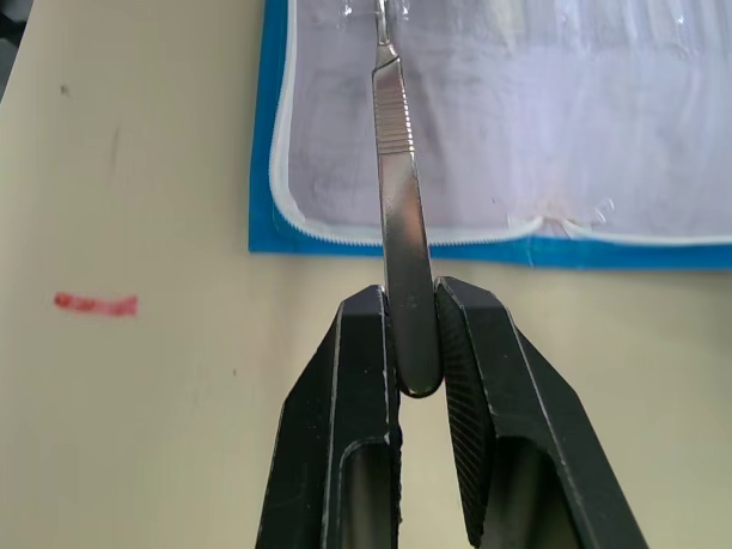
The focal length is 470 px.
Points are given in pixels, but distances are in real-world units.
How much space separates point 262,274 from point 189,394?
3.8 centimetres

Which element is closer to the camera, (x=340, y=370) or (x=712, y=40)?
(x=340, y=370)

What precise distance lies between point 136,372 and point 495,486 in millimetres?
101

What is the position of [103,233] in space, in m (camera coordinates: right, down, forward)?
(-0.073, -0.011, 0.129)

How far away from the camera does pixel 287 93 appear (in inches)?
5.46

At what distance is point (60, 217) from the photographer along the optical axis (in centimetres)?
12.8

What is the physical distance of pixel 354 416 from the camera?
6.2 cm

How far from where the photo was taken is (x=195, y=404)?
12.6 cm

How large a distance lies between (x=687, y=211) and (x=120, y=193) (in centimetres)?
17.4

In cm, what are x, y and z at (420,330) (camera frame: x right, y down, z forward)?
(1.0, 1.1, 8.9)

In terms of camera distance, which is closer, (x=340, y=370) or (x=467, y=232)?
(x=340, y=370)

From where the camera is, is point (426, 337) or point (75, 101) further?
point (75, 101)

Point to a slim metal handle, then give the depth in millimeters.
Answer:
(395,176), 123 millimeters

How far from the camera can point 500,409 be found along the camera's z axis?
2.40 inches

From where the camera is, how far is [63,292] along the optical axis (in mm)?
125

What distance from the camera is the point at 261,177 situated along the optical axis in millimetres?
138

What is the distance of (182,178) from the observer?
13.5 centimetres

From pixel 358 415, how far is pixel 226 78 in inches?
4.71
